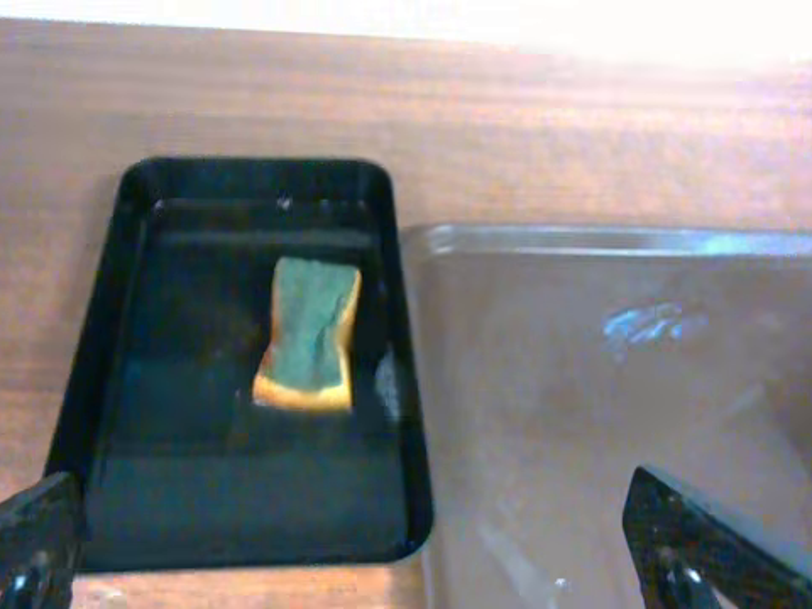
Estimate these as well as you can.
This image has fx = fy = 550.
Q1. If I wanted my jaws lined up with the smaller black tray near (239, 354), how far would I slide sideways (centimeters)?
A1. left 7.5

Q2. Is the smaller black tray near (239, 354) still farther away than 10 centimeters along the line the tool tip is pointing?
A2. yes

